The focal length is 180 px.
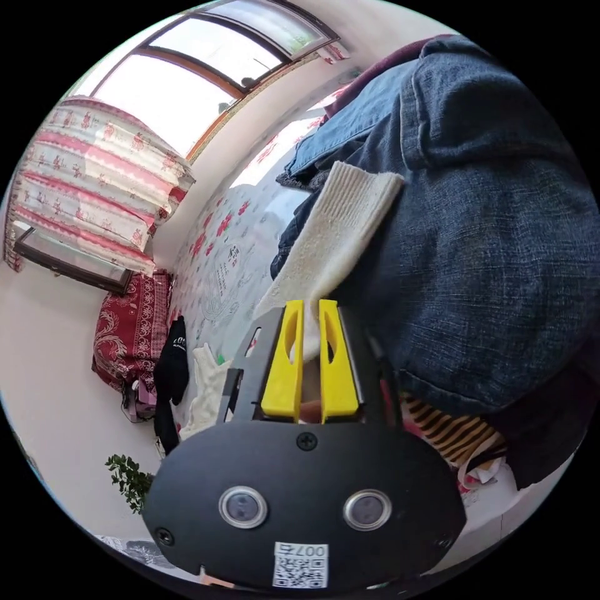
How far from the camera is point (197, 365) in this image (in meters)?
0.631

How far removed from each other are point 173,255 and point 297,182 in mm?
1683

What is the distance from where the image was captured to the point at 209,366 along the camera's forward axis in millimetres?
568

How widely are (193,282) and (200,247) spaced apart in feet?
0.981

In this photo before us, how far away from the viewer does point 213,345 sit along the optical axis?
627 millimetres

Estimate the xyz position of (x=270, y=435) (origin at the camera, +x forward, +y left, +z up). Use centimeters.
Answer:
(4.6, 1.0, -4.1)

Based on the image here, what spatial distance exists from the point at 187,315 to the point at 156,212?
1.121 m

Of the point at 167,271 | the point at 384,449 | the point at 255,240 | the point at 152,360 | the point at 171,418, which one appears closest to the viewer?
the point at 384,449

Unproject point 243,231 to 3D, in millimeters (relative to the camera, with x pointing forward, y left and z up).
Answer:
(731, 262, 336)

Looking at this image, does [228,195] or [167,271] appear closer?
[228,195]

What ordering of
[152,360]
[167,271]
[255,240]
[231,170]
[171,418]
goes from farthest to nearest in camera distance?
1. [167,271]
2. [231,170]
3. [152,360]
4. [171,418]
5. [255,240]

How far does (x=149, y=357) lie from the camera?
97.5cm

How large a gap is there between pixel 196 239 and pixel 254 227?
38.29 inches

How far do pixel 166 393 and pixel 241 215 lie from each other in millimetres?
1007

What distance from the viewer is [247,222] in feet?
2.387

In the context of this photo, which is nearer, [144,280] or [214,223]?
[214,223]

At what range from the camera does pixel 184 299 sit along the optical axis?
1064mm

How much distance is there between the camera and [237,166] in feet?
4.007

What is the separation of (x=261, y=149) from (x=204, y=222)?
0.782m

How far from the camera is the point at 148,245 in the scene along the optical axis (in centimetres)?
129.4

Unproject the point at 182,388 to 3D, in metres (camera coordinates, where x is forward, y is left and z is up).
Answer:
(0.724, 0.612, -0.422)

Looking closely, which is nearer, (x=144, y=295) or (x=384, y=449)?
(x=384, y=449)

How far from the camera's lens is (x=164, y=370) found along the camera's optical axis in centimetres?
67.1
